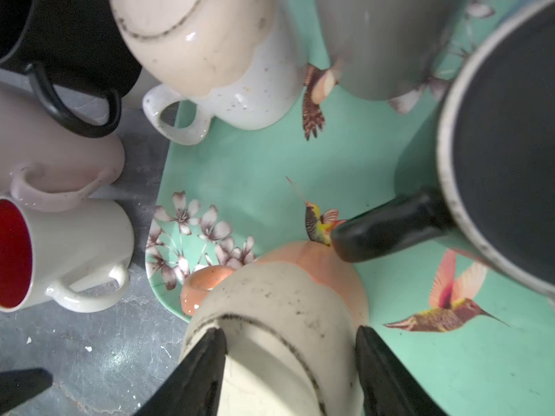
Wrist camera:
How far apart are the black mug at column 540, row 162 and the surface at column 420, row 297 in real space, point to point? Report lengths in millimetres.
Answer: approximately 117 mm
distance from camera to the black mug at column 540, row 162? Report lengths in millimetres.
Answer: approximately 58 mm
Assess if the surface at column 393, row 151 is at a larger distance from the camera than the orange mug at column 280, row 306.
Answer: yes
Let me know how far beyond the surface at column 130, row 26 the surface at column 420, row 297 sits along the viewing direction. Report lengths in millimetres.
Answer: approximately 36 mm
I want to know how far the surface at column 491, row 288 is from the camera. Report lengths in millimetres.
Answer: approximately 136 mm
Distance of the surface at column 289, row 94 from the lens? Report lengths in millimetres.
Answer: approximately 169 mm
